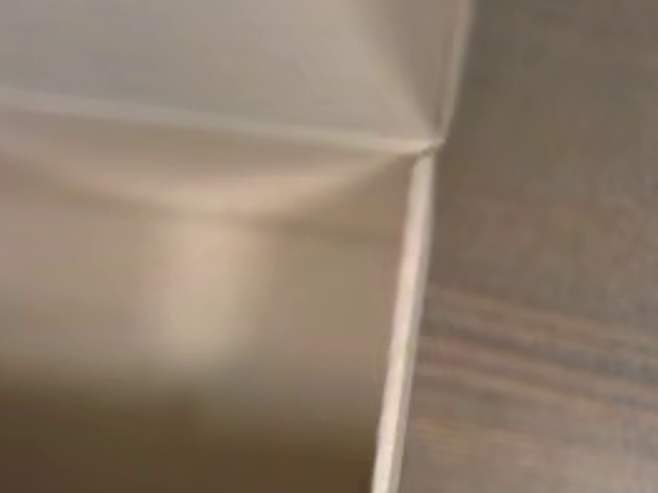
(1) What's the additional depth of point (105, 362) compared with point (243, 58)? Tell me briefly.
Solution: It's 87mm farther away.
(2) Is point (484, 412) nearer than 190mm to the camera or not? Write 1 for yes and 0 for no.
Solution: 0
(3) For this image, determine the depth of point (452, 183). Tell me briefly.
Solution: The camera is 310mm from point (452, 183).
(4) How far off is point (457, 382) from whoever took this picture? Tell me briefly.
Solution: 295mm or so.
(5) Now find how far point (238, 205) is from point (155, 337). Tell me briefly.
Solution: Roughly 61mm.
(6) Point (484, 412) from point (105, 362), distance? Tell me briefly.
Solution: Around 142mm, point to point.
(7) Could you check if point (155, 337) is closer to the camera than 500mm? Write 1 for yes and 0 for no.
Solution: 1
